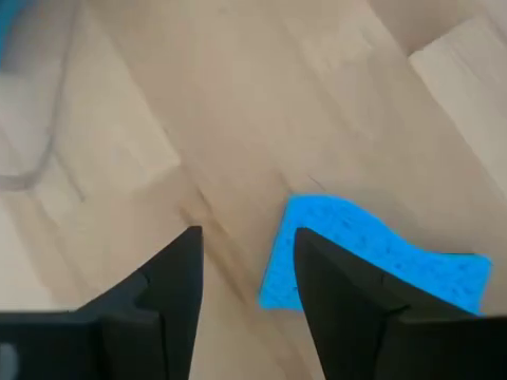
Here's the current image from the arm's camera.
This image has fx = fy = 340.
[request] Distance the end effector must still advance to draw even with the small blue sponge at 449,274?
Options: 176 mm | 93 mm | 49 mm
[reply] 49 mm
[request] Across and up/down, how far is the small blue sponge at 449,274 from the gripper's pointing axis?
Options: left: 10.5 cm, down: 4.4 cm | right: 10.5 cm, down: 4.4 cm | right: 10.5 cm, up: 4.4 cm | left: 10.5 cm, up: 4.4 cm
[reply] right: 10.5 cm, down: 4.4 cm
